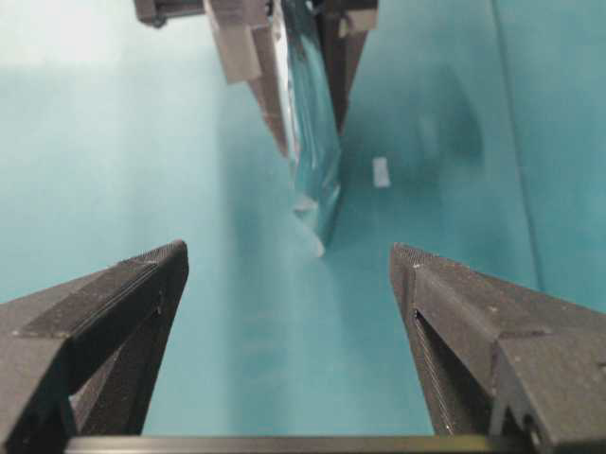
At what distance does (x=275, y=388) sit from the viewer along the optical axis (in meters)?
0.356

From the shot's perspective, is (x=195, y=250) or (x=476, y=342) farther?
(x=195, y=250)

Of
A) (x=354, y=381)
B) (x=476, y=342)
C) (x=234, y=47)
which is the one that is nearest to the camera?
(x=476, y=342)

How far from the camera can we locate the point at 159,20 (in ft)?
0.989

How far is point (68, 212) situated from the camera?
37.8cm

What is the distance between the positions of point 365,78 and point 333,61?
0.308 ft

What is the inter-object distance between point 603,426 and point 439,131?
13.05 inches

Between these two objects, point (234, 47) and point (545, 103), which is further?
point (545, 103)

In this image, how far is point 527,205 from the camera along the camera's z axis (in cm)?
37.8

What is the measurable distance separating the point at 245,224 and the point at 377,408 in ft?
0.437

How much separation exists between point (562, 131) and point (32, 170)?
334mm

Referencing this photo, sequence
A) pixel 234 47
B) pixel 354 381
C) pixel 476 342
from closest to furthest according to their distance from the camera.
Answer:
pixel 476 342 → pixel 234 47 → pixel 354 381

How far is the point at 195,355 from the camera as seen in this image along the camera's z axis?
36.0cm

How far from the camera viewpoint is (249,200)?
1.242ft

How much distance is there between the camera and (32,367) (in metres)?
0.082

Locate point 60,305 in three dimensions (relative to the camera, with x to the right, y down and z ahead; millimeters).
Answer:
(-39, 12, 101)

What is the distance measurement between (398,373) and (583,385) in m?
0.284

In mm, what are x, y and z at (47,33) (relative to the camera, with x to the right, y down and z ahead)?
(-165, -133, 404)

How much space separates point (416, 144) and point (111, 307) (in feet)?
1.013

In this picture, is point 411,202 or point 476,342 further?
point 411,202

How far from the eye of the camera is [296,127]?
0.297 metres

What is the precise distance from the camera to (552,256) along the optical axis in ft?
1.217

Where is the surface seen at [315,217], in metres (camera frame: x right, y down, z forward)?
(0.010, -0.011, 0.364)
